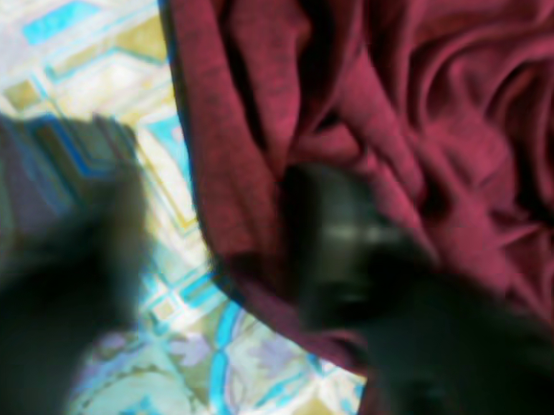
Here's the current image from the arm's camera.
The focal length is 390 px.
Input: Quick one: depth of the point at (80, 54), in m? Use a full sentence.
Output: Measured from the camera, the point at (80, 54) is 0.10 metres away.
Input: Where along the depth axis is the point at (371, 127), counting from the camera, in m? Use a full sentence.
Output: In camera coordinates, the point at (371, 127) has a depth of 0.11 metres.
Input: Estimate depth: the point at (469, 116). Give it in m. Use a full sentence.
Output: The distance between the lens and the point at (469, 116) is 0.12 metres.
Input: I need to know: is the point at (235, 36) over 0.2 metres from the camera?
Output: Nope.
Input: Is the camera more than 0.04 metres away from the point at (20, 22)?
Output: Yep.
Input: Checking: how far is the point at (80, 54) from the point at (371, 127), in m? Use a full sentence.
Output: The actual distance between the point at (80, 54) and the point at (371, 127) is close to 0.08 metres.
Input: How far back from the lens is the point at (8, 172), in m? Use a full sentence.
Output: The distance from the camera to the point at (8, 172) is 0.10 metres.
